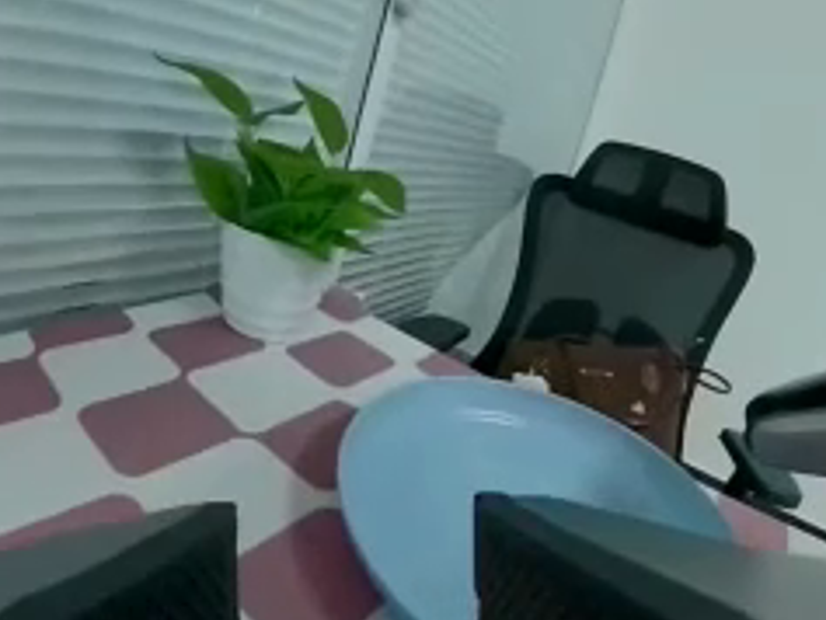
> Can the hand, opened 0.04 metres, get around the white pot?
nope
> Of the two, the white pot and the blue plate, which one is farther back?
white pot
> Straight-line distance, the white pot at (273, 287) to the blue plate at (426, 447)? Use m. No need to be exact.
0.17
